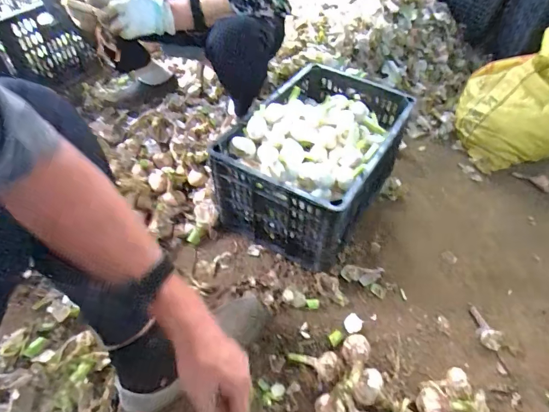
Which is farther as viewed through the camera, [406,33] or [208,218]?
[406,33]

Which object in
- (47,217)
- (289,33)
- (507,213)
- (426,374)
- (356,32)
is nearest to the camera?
(47,217)

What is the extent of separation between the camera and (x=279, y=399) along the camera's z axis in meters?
0.640

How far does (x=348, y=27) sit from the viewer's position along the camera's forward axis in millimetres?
1230

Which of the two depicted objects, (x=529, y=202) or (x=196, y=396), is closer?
(x=196, y=396)

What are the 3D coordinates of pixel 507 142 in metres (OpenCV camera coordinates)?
(0.680, -0.183, 1.008)

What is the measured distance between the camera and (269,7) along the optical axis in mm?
808

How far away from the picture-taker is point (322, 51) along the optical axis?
1222 millimetres

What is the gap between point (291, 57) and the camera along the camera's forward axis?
1211 mm

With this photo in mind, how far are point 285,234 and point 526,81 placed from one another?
82.3 centimetres

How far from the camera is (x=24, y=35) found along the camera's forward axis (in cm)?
100.8

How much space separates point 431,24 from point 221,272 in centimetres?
114.2

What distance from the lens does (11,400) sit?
0.636m

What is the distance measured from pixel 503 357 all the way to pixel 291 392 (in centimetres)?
43.7

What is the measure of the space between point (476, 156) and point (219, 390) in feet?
3.295

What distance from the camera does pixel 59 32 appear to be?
3.572 ft

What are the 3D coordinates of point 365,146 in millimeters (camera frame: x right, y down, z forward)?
(203, -131, 788)

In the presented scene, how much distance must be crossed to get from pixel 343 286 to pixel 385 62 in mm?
805

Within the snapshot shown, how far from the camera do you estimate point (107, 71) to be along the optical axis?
1.296 meters

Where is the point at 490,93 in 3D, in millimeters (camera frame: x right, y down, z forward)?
(638, -331, 1021)

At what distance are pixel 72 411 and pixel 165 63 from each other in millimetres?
1191

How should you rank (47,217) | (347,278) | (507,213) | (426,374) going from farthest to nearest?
(507,213)
(347,278)
(426,374)
(47,217)

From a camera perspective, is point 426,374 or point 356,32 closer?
point 426,374
